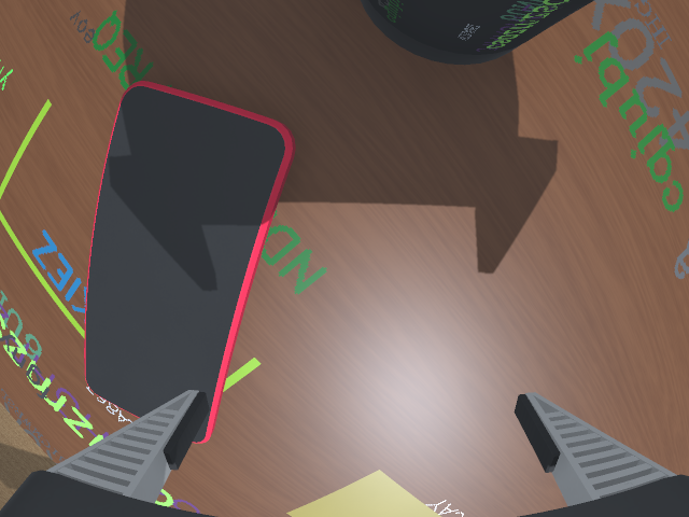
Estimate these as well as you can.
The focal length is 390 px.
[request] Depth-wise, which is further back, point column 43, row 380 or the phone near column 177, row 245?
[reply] Point column 43, row 380.
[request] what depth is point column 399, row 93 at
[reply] 114 millimeters.
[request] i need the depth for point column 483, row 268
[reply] 129 millimeters.
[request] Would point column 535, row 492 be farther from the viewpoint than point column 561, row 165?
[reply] Yes.
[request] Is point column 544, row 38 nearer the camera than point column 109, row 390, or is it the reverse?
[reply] Point column 544, row 38.
